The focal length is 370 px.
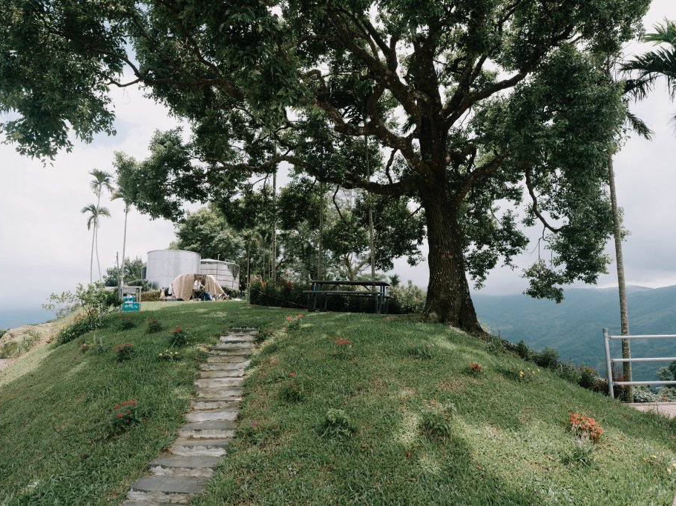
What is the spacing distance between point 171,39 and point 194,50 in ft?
5.04

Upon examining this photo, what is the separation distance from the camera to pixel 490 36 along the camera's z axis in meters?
9.07

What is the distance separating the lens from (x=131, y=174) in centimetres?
1331

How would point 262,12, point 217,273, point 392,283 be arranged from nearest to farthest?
point 262,12
point 392,283
point 217,273

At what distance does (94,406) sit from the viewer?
6.21 m

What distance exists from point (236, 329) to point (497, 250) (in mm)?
11107

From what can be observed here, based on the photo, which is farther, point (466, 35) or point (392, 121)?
point (392, 121)

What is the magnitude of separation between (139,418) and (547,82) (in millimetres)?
11516

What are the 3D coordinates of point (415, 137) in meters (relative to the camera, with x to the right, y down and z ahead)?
(2.55, -3.78, 12.02)

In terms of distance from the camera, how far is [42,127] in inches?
343

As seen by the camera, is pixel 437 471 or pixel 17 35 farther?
pixel 17 35

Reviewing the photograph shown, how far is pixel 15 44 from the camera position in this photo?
7996 millimetres

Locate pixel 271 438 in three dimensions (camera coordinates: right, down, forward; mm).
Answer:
(-906, 2526, 4974)

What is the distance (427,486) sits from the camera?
155 inches

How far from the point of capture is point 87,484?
4.56 m

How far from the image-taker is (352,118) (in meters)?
14.1

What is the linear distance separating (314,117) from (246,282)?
28.5 m

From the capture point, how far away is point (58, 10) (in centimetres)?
869

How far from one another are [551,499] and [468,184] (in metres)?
9.36

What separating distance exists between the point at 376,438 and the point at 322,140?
35.8 feet

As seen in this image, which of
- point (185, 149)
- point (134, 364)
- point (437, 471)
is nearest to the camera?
point (437, 471)

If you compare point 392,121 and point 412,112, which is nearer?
point 412,112

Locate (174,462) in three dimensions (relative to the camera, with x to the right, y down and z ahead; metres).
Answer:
(-2.20, 2.82, 4.91)
